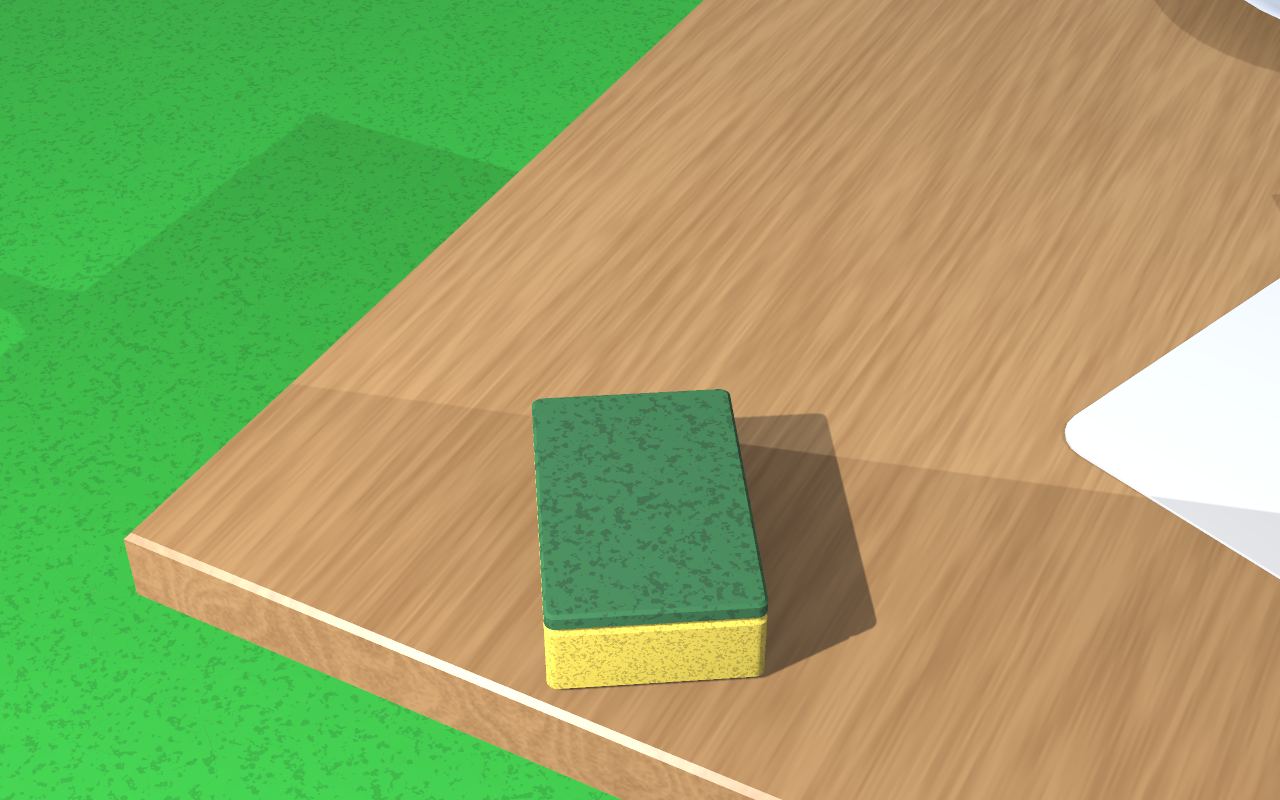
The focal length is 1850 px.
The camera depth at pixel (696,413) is 23.4 in.
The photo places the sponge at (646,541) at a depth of 21.6 in.
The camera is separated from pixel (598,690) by 21.5 in.
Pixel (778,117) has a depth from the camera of 31.4 in.
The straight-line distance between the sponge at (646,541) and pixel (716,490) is 1.2 in.
